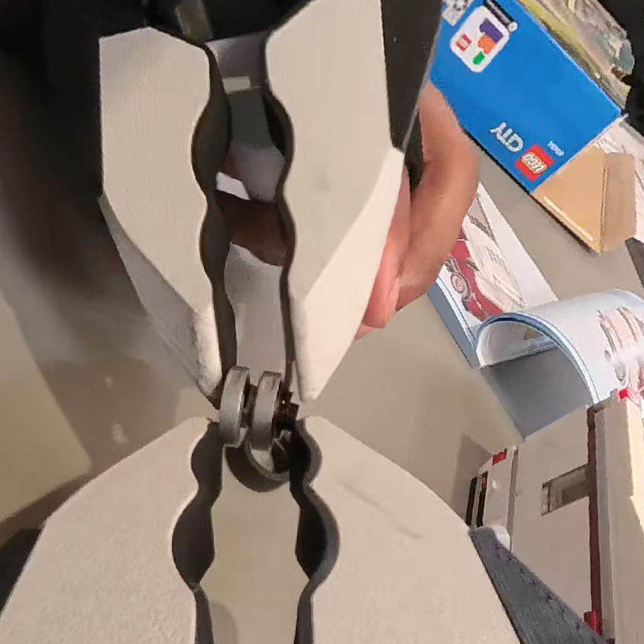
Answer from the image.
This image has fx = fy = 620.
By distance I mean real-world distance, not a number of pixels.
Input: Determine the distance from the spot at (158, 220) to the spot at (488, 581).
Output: 0.102 m
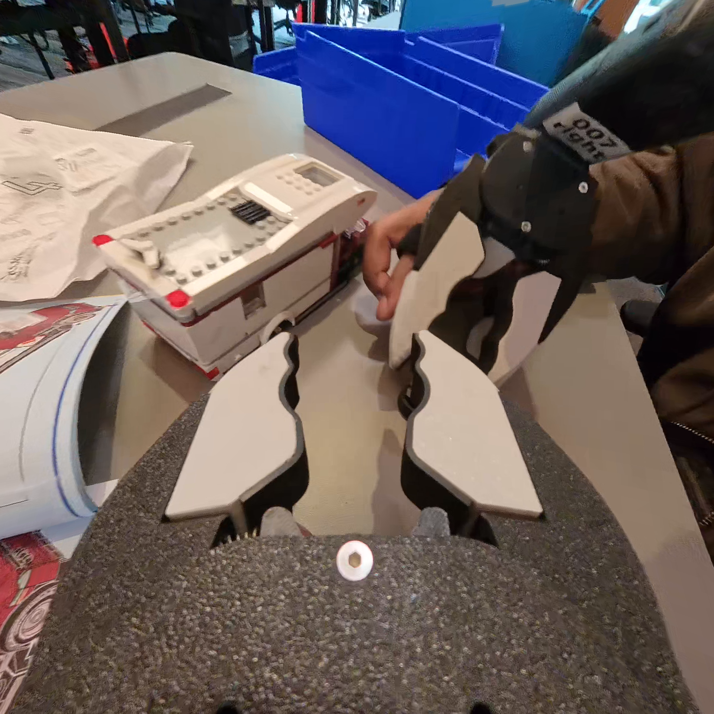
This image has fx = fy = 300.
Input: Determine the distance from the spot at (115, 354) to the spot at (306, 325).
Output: 0.125 m
